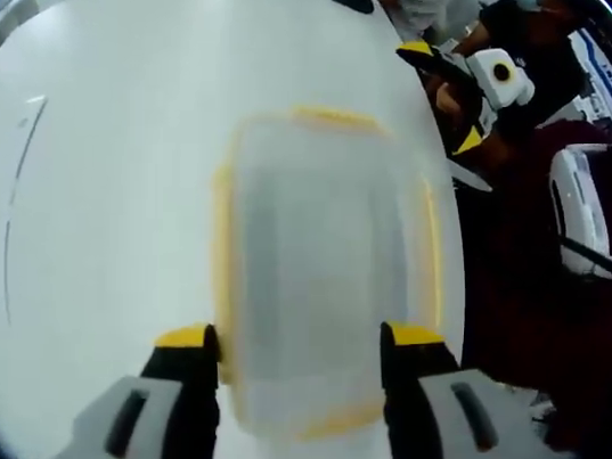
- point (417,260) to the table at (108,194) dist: 32.9 cm
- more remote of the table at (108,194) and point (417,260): point (417,260)
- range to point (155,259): 17.4 cm
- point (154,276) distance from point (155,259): 1.5 cm
